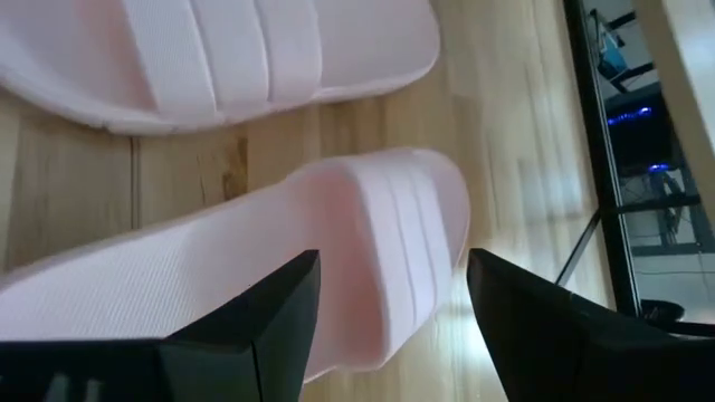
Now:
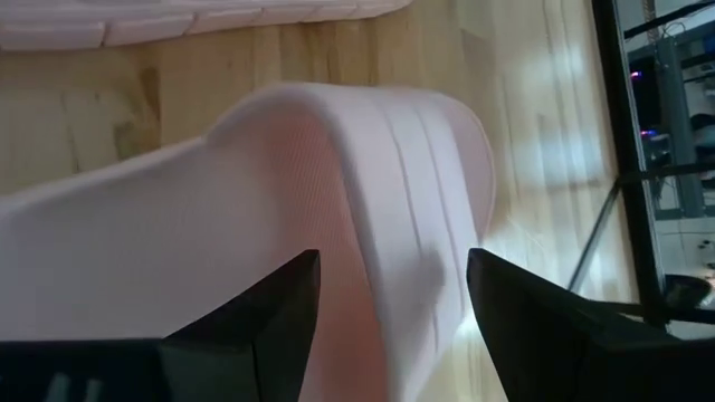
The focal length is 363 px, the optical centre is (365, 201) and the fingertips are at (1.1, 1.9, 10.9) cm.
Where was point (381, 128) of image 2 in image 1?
[383, 183]
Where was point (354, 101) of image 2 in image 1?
[366, 166]
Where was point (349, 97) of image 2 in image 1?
[363, 164]
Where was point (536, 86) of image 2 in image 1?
[517, 135]
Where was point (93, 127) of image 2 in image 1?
[212, 176]
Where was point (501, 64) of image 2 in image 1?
[486, 118]
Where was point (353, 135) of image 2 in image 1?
[368, 185]
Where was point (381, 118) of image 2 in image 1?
[383, 177]
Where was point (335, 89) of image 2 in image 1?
[355, 159]
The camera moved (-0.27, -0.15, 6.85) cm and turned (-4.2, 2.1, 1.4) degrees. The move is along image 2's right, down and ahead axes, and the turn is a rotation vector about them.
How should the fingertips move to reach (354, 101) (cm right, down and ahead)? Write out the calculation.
Match in image 1: (366, 166)
Lens distortion: small
Corrected for the turn = (366, 166) rotated by (4.2, -2.1, -1.4) degrees = (351, 139)
Disparity in y = 139 − 101 = 38 px
Pixels from centre = 139 − 201 = -62 px
Depth = (focal length × move down − pixels from centre × move ahead) ÷ disparity = (363 × (-0.15) − (-62) × 6.85) ÷ 38 = (-54.45 − (-424.7)) ÷ 38 = 370.25 ÷ 38 = 9.7 cm
Right of the camera = (x − centre x) × depth ÷ focal length = (354 − 365) × 9.7 ÷ 363 = -0.3 cm
Down from the camera = (y − centre y) × depth ÷ focal length = (101 − 201) × 9.7 ÷ 363 = -2.7 cm
From the fingertips = (right, down, depth) − fingertips = (-0.3, -2.7, 9.7) − (1.1, 1.9, 10.9) = (-1.4, -4.6, -1.2) cm
If I closed now, would that point be between the fingertips? no
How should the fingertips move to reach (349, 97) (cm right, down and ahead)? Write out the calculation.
Match in image 1: (363, 164)
Lens distortion: small
Corrected for the turn = (363, 164) rotated by (4.2, -2.1, -1.4) degrees = (348, 137)
Disparity in y = 137 − 97 = 40 px
Pixels from centre = 137 − 201 = -64 px
Depth = (focal length × move down − pixels from centre × move ahead) ÷ disparity = (363 × (-0.15) − (-64) × 6.85) ÷ 40 = (-54.45 − (-438.4)) ÷ 40 = 383.95 ÷ 40 = 9.6 cm
Right of the camera = (x − centre x) × depth ÷ focal length = (349 − 365) × 9.6 ÷ 363 = -0.4 cm
Down from the camera = (y − centre y) × depth ÷ focal length = (97 − 201) × 9.6 ÷ 363 = -2.8 cm
From the fingertips = (right, down, depth) − fingertips = (-0.4, -2.8, 9.6) − (1.1, 1.9, 10.9) = (-1.5, -4.7, -1.3) cm
If I closed now, would that point be between the fingertips? no
